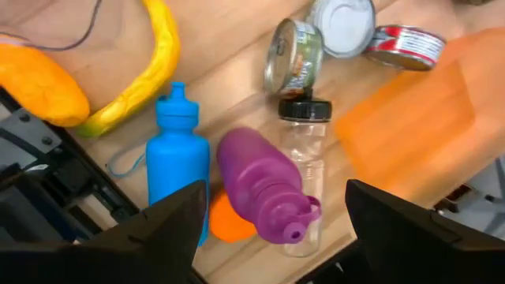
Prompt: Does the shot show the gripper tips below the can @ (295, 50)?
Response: yes

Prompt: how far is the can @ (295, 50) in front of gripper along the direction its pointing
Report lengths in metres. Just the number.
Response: 0.179

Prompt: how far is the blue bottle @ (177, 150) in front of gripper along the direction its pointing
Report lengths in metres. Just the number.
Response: 0.162

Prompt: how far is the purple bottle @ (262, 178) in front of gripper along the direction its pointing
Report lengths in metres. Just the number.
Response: 0.102

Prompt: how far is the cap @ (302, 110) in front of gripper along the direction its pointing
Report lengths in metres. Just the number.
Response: 0.200

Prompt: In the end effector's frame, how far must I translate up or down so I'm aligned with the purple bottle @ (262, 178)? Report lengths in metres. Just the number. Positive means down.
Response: 0.049

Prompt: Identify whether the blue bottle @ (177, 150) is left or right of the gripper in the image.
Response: left

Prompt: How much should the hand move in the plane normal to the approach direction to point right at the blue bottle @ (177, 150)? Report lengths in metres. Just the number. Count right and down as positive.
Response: (-0.094, 0.046)

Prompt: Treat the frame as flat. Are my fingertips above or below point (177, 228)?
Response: above

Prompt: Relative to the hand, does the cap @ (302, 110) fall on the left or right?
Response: right

